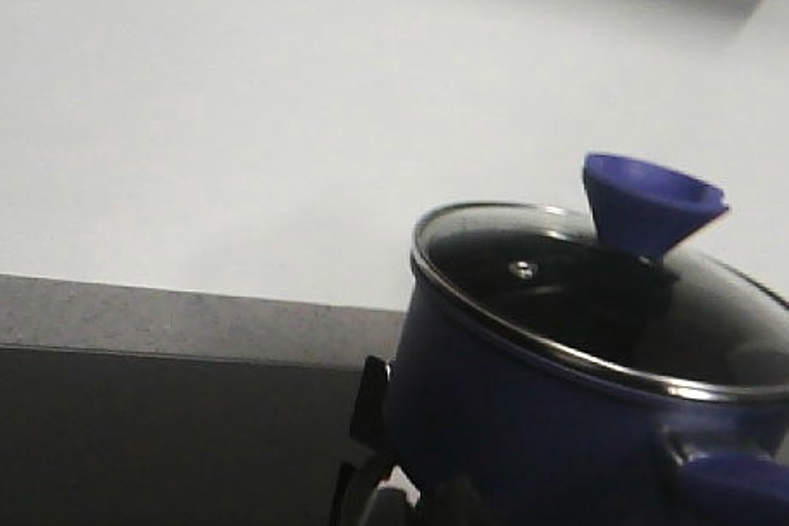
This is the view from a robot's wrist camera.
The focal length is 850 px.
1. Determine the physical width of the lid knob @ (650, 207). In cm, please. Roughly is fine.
4
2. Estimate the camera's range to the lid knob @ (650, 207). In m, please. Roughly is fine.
0.30
